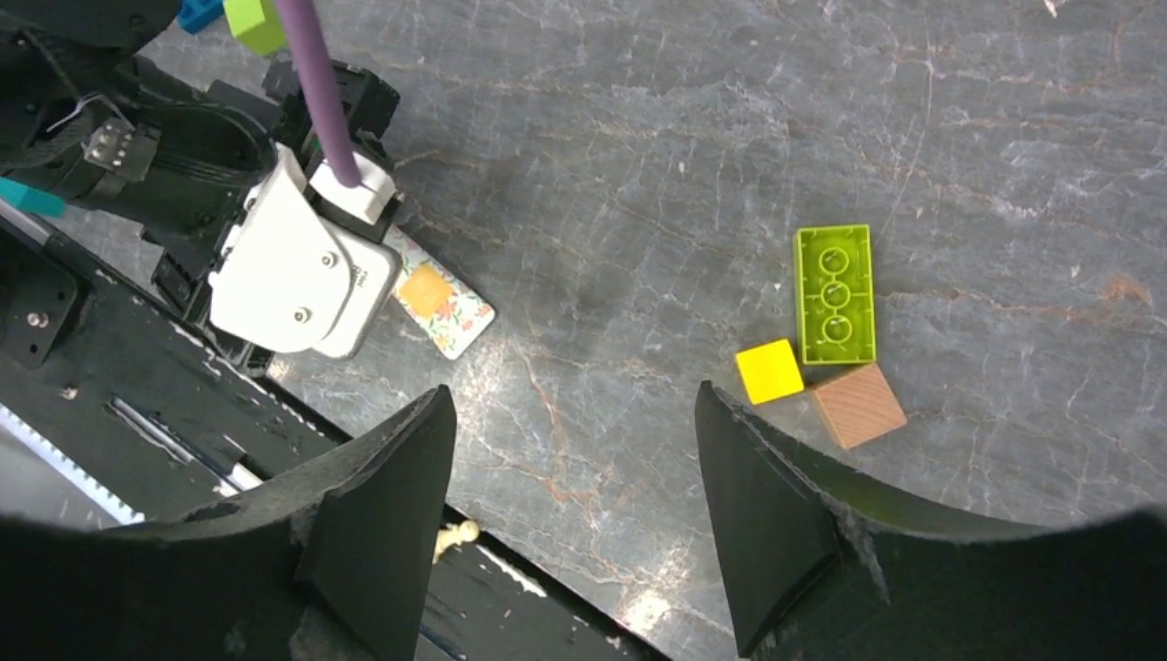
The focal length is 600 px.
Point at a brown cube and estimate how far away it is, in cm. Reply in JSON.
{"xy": [856, 405], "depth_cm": 26.5}
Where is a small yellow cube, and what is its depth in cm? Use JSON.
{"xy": [767, 365], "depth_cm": 27.7}
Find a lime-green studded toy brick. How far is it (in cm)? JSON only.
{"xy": [264, 44], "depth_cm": 36.3}
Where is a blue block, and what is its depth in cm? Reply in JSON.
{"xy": [26, 203], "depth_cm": 38.4}
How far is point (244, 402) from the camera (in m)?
0.365
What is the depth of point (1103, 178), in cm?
27.4
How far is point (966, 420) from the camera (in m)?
0.281
